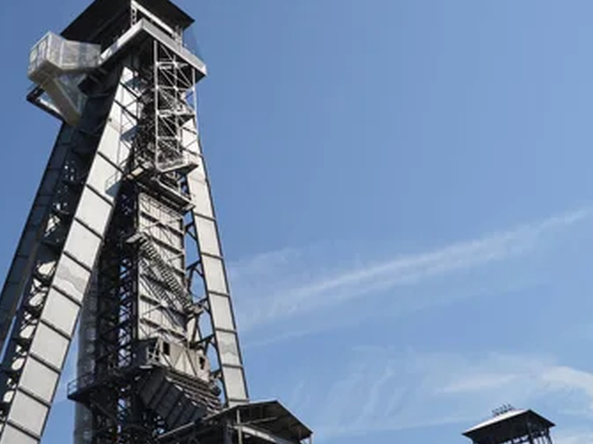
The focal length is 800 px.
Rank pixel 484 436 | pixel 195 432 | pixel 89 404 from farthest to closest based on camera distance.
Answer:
pixel 484 436, pixel 89 404, pixel 195 432

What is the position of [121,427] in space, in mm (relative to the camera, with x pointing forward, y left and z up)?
(30809, 6919, -8133)

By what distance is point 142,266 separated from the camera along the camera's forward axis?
3372 centimetres

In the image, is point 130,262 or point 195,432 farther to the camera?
point 130,262

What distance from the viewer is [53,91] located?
34917 millimetres

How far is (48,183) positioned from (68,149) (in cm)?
176

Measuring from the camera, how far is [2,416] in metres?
26.3

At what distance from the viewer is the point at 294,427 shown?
27.6m

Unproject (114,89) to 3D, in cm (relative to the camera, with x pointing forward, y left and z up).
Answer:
(3570, 820, 599)

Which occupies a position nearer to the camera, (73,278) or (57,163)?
(73,278)

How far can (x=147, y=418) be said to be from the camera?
30.9 meters

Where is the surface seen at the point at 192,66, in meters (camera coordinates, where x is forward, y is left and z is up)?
(38.51, 5.03, 7.47)

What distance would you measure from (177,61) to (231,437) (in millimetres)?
19264

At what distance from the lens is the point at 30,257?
3017cm

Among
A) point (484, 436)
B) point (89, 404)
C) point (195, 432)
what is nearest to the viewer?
point (195, 432)

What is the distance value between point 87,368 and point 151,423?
424 centimetres

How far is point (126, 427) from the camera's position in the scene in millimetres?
30349

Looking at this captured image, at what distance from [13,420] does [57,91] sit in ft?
52.3

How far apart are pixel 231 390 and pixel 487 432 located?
3125 cm

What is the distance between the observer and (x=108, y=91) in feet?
119

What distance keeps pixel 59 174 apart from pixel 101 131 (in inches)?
101

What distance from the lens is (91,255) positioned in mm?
29589
